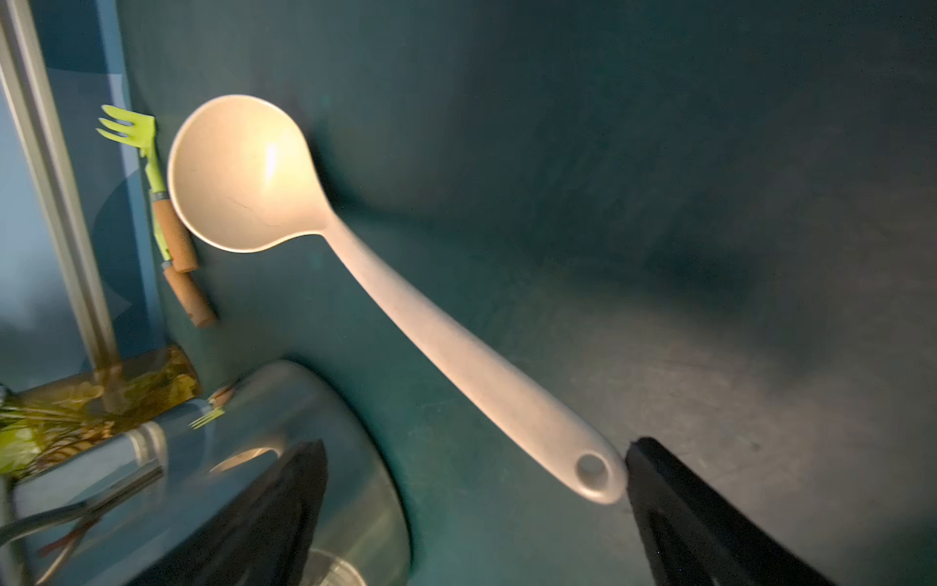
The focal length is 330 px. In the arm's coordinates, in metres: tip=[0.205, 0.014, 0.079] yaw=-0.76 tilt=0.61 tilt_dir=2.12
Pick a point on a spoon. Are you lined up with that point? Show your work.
Spoon: pixel (457, 366)
Where the gripper would land, going straight down: (502, 426)
Offset right in the picture ≈ -0.022 m
Offset up in the picture ≈ 0.012 m
Picture right, in the arm's axes = (cos(yaw), sin(yaw)) = (cos(-0.76), sin(-0.76)) = (0.725, -0.689)
Picture up, in the arm's axes = (-sin(yaw), cos(yaw)) = (0.689, 0.725)
Move = offset right * picture right + offset up * picture up = -0.022 * (0.725, -0.689) + 0.012 * (0.689, 0.725) = (-0.008, 0.024) m
Target = tip + move = (0.205, 0.014) + (-0.008, 0.024) = (0.197, 0.038) m
Distance to move = sqrt((-0.008)^2 + 0.024^2) = 0.025 m
Lined up (within 0.02 m)? 0.025 >= 0.02, so no
